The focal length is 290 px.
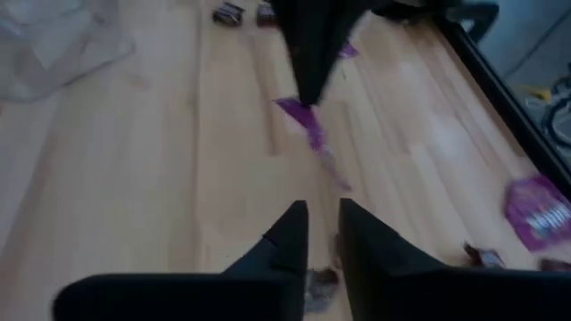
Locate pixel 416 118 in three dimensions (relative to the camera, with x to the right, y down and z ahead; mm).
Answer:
(158, -54, 357)

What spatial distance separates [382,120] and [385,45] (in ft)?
0.521

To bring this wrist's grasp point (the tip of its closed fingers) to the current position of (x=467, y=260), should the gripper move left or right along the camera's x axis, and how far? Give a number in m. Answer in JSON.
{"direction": "right", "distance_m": 0.154}

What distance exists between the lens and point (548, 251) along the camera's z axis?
280 mm

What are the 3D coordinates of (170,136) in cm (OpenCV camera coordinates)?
(-11.8, -2.6, 29.2)

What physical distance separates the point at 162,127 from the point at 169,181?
0.216ft

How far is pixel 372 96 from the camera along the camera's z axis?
0.368 meters

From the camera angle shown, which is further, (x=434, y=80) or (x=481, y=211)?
(x=434, y=80)

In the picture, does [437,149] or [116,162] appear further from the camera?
[437,149]

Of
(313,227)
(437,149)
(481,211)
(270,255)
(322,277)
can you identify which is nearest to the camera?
(270,255)

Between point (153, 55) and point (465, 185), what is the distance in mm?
390

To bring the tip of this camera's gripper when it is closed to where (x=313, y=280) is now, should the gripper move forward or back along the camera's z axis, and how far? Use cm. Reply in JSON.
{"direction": "forward", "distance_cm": 10.4}

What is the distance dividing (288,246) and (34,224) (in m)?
0.258

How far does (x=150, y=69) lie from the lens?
339mm

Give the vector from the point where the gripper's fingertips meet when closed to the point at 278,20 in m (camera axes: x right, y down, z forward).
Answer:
(-0.017, -0.112, 0.082)

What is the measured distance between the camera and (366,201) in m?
0.283

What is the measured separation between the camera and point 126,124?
292 mm

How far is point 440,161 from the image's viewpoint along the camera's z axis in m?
0.324

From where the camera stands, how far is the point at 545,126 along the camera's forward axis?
1.661 meters

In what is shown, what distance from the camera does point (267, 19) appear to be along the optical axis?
41.4 cm

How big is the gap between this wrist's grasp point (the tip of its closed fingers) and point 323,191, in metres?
0.175

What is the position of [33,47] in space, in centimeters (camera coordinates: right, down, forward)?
(-24.1, -10.8, 27.2)

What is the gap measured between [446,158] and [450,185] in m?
0.037

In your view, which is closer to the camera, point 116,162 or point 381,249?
point 381,249

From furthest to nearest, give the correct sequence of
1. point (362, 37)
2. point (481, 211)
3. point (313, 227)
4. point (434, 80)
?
point (362, 37) → point (434, 80) → point (481, 211) → point (313, 227)

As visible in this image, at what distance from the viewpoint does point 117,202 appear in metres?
0.247

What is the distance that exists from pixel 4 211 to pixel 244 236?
192 millimetres
